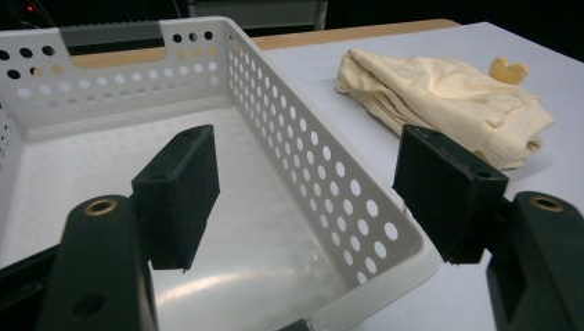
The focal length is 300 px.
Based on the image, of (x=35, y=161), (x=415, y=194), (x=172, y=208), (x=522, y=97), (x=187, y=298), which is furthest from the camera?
(x=522, y=97)

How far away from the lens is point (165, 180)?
0.07 meters

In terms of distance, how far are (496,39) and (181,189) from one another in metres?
0.68

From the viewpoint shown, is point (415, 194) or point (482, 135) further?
point (482, 135)

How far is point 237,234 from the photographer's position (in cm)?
21.3

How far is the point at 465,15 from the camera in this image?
105.0 cm

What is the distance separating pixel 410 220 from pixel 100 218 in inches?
4.54

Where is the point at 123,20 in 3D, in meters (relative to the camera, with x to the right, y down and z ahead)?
(-0.796, -0.688, 1.414)

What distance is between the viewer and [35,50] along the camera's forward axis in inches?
9.56

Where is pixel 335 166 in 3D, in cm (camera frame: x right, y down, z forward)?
(2.5, 0.1, 17.5)

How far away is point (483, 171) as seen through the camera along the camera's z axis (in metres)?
0.08

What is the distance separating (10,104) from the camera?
0.25 metres

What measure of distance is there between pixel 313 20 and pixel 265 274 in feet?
5.97

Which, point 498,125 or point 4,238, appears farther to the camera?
point 498,125

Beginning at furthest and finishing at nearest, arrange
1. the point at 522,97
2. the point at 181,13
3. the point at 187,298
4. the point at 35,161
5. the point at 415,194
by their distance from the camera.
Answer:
the point at 181,13
the point at 522,97
the point at 35,161
the point at 187,298
the point at 415,194

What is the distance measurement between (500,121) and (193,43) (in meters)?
0.29

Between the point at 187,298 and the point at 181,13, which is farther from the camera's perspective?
the point at 181,13

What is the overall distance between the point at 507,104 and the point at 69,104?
1.334 ft

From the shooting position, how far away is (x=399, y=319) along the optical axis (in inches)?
7.12

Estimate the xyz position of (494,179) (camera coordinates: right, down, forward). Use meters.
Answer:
(0.051, 0.003, 0.074)

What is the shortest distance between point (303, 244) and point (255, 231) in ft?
0.12

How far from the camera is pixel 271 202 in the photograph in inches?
9.27

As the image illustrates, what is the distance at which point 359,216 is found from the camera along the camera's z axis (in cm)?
16.3
